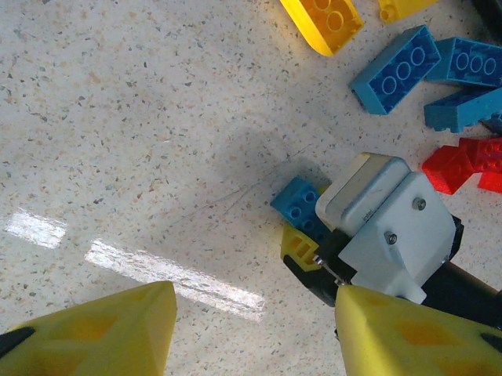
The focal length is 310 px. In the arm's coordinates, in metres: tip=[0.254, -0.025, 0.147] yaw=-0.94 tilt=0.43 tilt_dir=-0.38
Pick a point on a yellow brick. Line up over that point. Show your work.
Yellow brick: pixel (325, 19)
Going straight down, the gripper lands at: (186, 190)
Offset right in the image ≈ 0.093 m
Offset up in the image ≈ 0.114 m
Image right, in the arm's axes = (cos(yaw), sin(yaw)) = (cos(-0.94), sin(-0.94)) = (0.590, -0.808)
Image up, in the arm's axes = (-sin(yaw), cos(yaw)) = (0.808, 0.590)
Move = offset right × image right + offset up × image up = 0.093 × (0.590, -0.808) + 0.114 × (0.808, 0.590) = (0.147, -0.008) m
Goal = tip + move = (0.254, -0.025) + (0.147, -0.008) = (0.401, -0.033) m
Distance to move = √(0.147² + (-0.008)²) = 0.147 m
Already lined up (within 0.02 m)? 0.147 ≥ 0.02, so no
